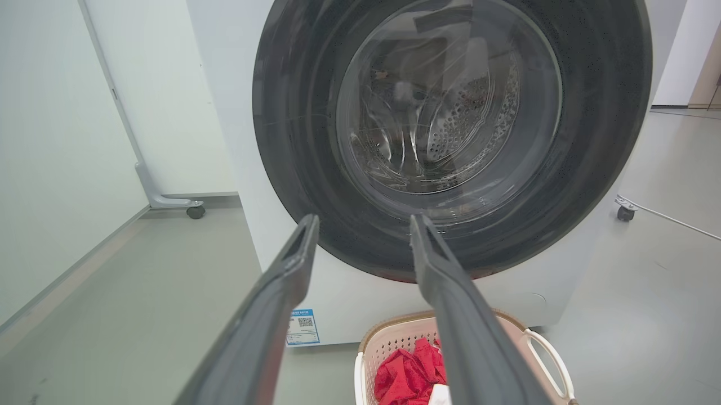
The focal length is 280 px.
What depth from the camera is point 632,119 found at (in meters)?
0.34

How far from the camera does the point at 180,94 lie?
846 mm

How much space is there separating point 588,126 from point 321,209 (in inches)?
14.85

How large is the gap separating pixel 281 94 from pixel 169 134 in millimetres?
836

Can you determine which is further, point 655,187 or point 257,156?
point 655,187

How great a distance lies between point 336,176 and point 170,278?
2.344 feet

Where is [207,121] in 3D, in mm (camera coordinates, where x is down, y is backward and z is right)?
(-309, -893, -511)

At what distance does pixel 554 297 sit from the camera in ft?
1.81

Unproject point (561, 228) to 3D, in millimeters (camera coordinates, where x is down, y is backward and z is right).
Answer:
(21, -426, 315)

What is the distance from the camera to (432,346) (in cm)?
50.9

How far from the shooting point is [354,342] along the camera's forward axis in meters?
0.62

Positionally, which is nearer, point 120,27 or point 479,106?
point 479,106

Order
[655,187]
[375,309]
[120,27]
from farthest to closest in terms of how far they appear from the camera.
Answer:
[655,187] → [120,27] → [375,309]

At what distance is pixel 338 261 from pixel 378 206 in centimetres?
11.9

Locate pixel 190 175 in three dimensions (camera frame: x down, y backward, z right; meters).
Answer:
(-0.147, -1.004, -0.635)

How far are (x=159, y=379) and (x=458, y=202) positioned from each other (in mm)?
689

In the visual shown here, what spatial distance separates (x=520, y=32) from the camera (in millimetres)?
307

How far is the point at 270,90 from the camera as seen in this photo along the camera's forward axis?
1.035 feet

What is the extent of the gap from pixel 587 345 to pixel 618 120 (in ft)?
1.78

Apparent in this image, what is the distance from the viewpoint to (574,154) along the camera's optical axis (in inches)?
14.84

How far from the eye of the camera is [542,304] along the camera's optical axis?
0.56m

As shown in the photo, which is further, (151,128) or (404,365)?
(151,128)

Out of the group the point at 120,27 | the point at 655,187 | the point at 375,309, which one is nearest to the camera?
the point at 375,309
